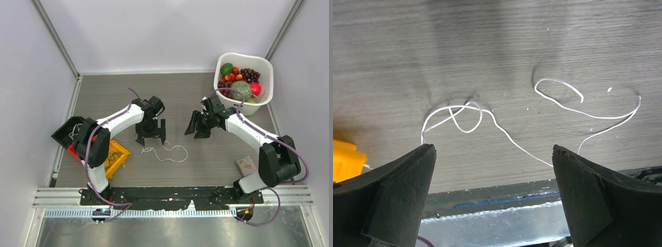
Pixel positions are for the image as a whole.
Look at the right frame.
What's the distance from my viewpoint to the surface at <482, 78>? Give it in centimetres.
Roughly 16.4 centimeters.
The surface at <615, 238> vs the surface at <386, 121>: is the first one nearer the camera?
Yes.
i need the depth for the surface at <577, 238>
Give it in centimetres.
Roughly 10.5 centimeters.
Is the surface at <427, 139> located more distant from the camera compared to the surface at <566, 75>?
Yes.
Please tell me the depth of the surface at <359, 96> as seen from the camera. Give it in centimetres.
Roughly 16.0 centimeters.
